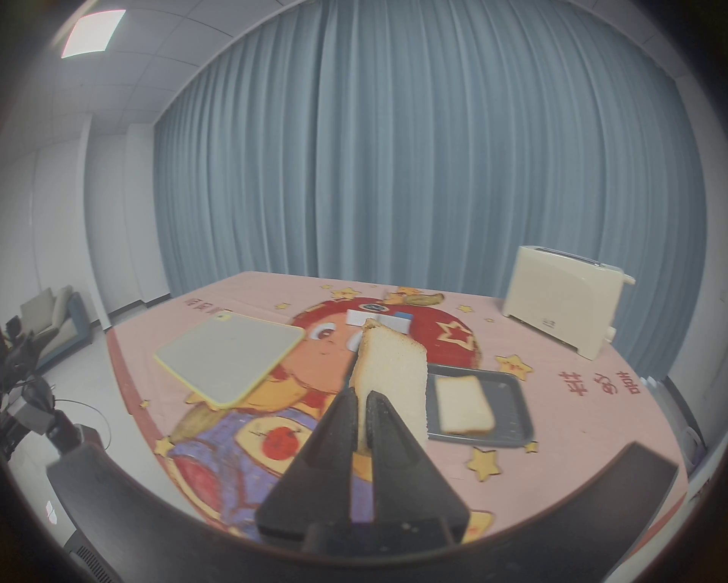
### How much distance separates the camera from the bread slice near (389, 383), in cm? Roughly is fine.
Around 10 centimetres.

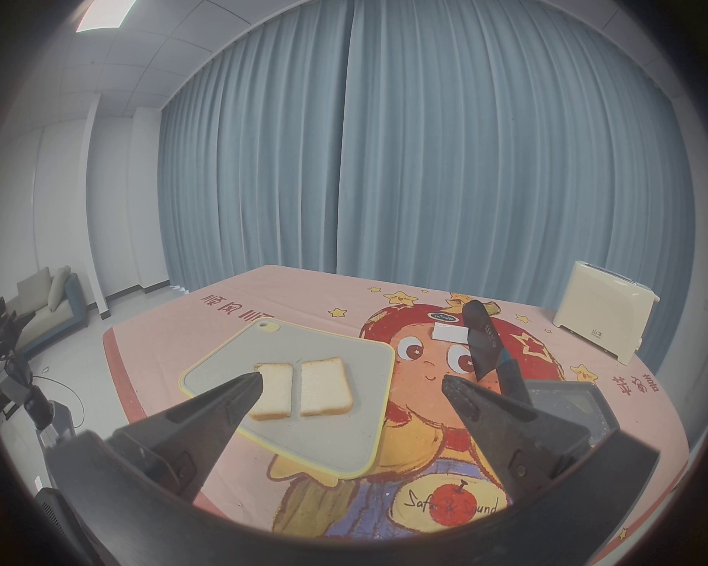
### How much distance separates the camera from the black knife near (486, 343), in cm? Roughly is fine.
Around 22 centimetres.

